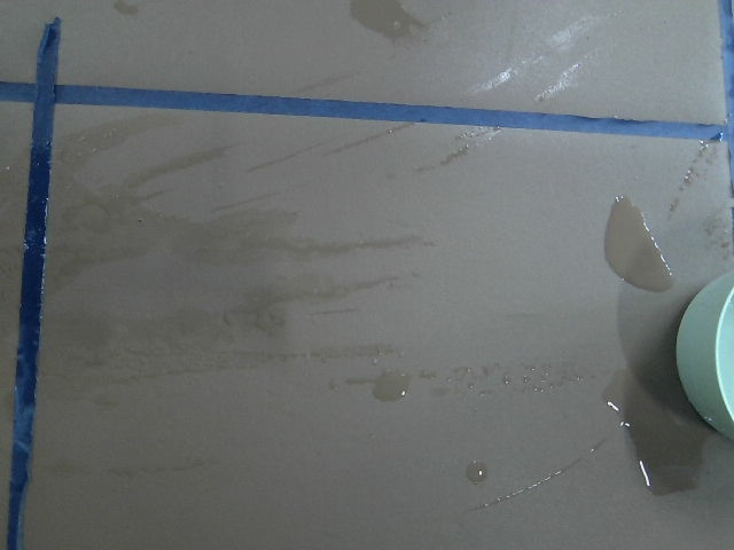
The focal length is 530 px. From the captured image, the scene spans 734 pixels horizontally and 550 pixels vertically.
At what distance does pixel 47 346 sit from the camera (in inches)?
10.43

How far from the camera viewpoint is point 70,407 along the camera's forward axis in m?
0.264

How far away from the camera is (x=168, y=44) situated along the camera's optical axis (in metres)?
0.286

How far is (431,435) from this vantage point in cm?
28.7

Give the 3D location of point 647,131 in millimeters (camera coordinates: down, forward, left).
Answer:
(-88, 320, -168)

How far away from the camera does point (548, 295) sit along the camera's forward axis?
303 mm

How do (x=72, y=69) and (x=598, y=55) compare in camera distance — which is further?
(x=598, y=55)

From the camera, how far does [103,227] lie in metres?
0.273

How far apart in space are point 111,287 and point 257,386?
0.090m

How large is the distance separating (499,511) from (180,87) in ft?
0.936

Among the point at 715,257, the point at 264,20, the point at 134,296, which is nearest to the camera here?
the point at 134,296

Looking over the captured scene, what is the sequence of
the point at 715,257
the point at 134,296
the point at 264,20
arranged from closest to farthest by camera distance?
the point at 134,296 < the point at 264,20 < the point at 715,257

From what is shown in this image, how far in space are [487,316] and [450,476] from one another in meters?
0.088

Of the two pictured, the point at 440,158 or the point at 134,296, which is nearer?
the point at 134,296

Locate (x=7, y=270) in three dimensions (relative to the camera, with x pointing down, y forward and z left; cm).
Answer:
(-0.4, 26.5, 18.0)

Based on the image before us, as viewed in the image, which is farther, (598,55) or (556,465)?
(598,55)

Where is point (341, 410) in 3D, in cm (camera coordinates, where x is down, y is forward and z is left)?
(7.0, 28.2, 1.4)

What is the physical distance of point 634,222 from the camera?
314 millimetres

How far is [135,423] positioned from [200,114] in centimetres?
16.4

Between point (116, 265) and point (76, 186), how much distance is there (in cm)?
4.6

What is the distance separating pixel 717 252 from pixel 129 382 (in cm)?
34.1

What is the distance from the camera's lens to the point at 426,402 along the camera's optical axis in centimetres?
28.8

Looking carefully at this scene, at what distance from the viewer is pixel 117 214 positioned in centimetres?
27.5
